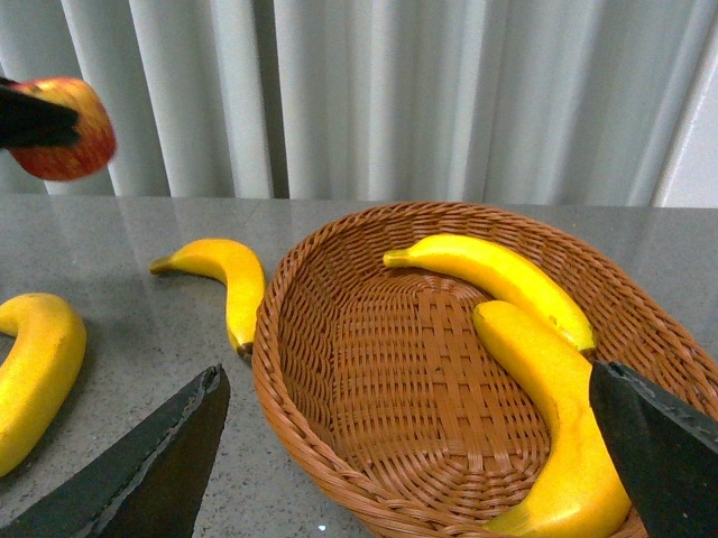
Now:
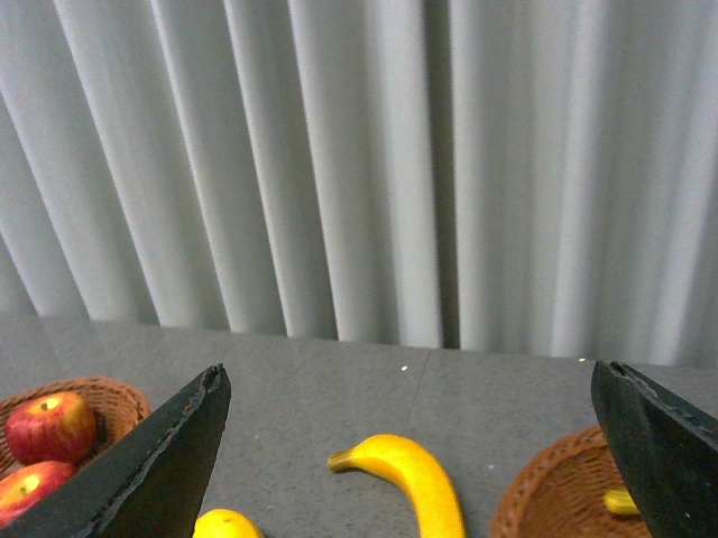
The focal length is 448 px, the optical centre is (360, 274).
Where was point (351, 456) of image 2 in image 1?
[171, 259]
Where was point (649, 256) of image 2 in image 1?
[443, 106]
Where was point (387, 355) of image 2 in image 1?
[219, 204]
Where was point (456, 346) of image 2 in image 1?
[285, 197]
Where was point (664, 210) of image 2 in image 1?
[453, 62]
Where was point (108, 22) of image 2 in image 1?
out of view
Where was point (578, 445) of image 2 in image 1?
[362, 219]
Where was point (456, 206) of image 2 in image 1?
[278, 49]
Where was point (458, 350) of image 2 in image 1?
[287, 199]
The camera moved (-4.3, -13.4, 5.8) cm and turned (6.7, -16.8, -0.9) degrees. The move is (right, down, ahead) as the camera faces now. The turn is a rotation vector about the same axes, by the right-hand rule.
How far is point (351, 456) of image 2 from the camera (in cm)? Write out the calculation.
Match in image 1: (171, 259)
Lens distortion: small
Without the rotation = (171, 259) rotated by (-6.7, 16.8, 0.9) degrees = (312, 309)
Parallax in y = 309 - 456 = -147 px
Pixels from centre = 309 - 274 = 35 px
Depth = (focal length * move down - pixels from centre * move ahead) / parallax = (448 * (-13.4) - 35 * 5.8) / (-147) = (-6003.2 - 203) / (-147) = -6206.2 / (-147) = 42.2 cm
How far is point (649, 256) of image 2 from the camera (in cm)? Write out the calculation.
Match in image 1: (443, 106)
Lens distortion: small
Without the rotation = (443, 106) rotated by (-6.7, 16.8, 0.9) degrees = (587, 152)
Parallax in y = 152 - 256 = -104 px
Pixels from centre = 152 - 274 = -122 px
Depth = (focal length * move down - pixels from centre * move ahead) / parallax = (448 * (-13.4) - (-122) * 5.8) / (-104) = (-6003.2 - (-707.6)) / (-104) = -5295.6 / (-104) = 50.9 cm
